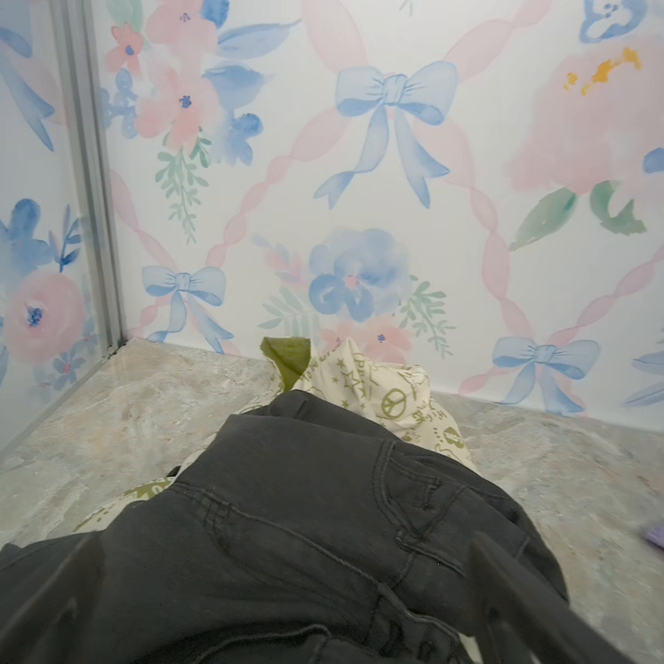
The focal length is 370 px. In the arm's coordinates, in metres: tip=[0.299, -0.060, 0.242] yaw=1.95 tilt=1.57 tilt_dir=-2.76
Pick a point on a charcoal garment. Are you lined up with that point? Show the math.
Charcoal garment: at (304, 545)
Where the gripper would land if it went straight down: below the image
Offset right in the image ≈ 0.032 m
Offset up in the image ≈ 0.097 m
Image right, in the arm's axes = (cos(yaw), sin(yaw)) = (cos(1.95), sin(1.95)) = (-0.370, 0.929)
Image up, in the arm's axes = (-sin(yaw), cos(yaw)) = (-0.929, -0.370)
Move = offset right × image right + offset up × image up = 0.032 × (-0.370, 0.929) + 0.097 × (-0.929, -0.370) = (-0.102, -0.006) m
Goal = tip + move = (0.299, -0.060) + (-0.102, -0.006) = (0.197, -0.066) m
Distance to move = √((-0.102)² + (-0.006)²) = 0.102 m
Lined up (within 0.02 m)? 0.102 ≥ 0.02, so no
